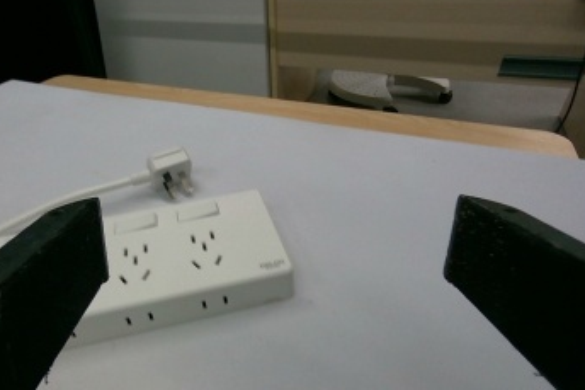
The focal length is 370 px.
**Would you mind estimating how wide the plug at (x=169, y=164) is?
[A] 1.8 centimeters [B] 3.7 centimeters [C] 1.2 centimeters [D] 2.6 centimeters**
B

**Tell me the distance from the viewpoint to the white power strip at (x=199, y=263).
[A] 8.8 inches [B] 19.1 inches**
A

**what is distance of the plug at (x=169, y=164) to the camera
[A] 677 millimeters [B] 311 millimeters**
B

